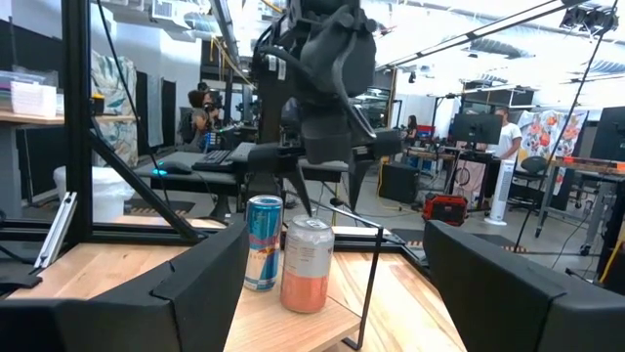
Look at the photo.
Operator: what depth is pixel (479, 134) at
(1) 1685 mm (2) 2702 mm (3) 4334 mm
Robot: 3
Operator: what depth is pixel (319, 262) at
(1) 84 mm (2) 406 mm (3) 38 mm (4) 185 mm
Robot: 2
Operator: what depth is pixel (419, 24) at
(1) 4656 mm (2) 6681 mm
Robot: 1
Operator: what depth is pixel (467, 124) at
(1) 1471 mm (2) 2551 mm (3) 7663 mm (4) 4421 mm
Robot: 4
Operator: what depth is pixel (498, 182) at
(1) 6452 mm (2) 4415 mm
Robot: 2
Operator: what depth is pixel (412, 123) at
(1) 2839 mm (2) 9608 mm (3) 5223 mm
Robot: 3
